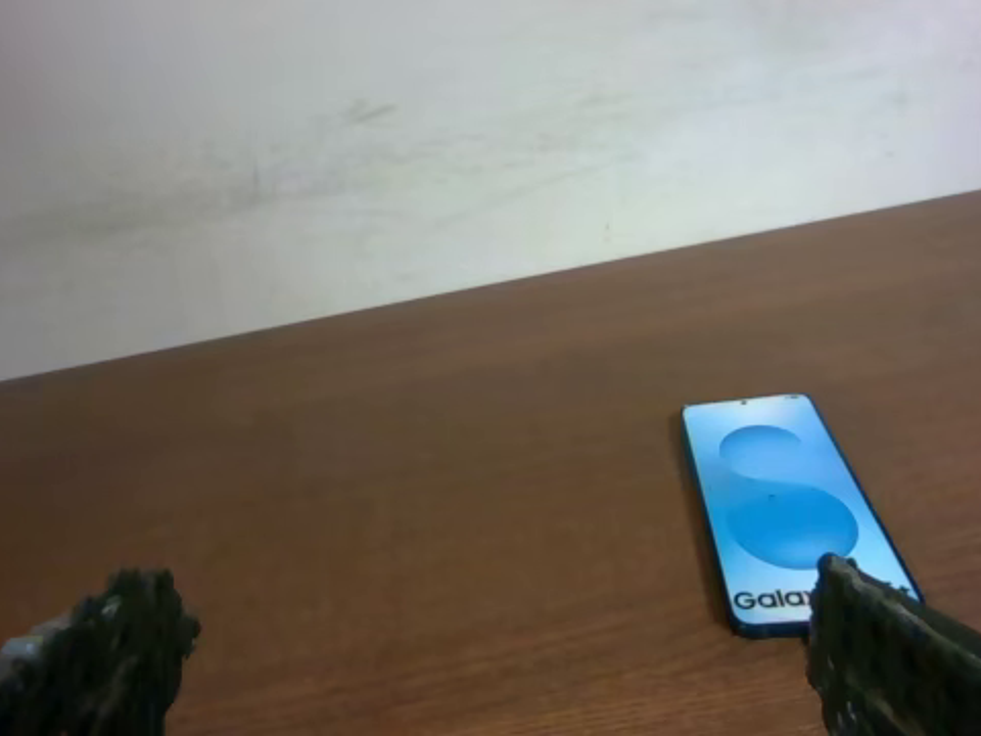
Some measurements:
The separation between the fingertips and the phone measures 26.2 cm.
